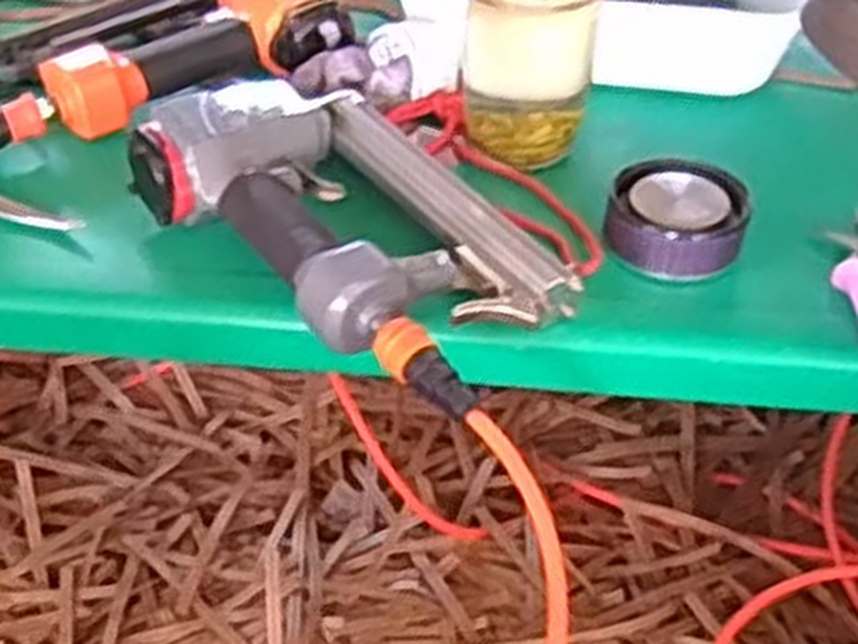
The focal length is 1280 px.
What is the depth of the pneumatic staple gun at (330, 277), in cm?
68.9
